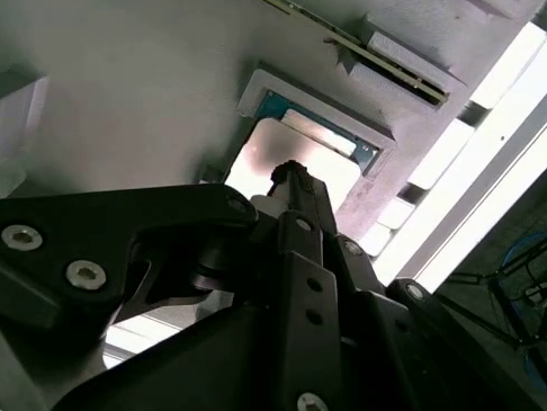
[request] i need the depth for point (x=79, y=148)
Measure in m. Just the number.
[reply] 0.180
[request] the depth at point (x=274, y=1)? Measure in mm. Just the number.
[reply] 134
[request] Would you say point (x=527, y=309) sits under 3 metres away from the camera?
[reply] Yep.
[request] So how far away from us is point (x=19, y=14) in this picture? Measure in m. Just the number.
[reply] 0.155
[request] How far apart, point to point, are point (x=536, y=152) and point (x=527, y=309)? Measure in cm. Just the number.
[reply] 125.4
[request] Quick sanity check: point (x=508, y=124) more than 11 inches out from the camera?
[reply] Nope.
